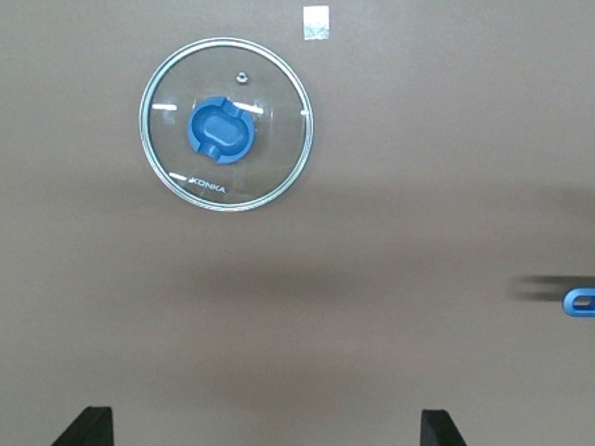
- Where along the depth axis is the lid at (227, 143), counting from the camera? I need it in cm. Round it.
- 48 cm
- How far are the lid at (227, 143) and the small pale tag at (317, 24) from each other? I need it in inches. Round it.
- 6 in
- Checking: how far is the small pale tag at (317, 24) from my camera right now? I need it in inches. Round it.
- 20 in
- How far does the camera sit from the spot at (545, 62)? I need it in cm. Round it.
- 52 cm
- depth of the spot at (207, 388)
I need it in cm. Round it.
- 60 cm
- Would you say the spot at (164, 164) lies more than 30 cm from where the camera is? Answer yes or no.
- Yes
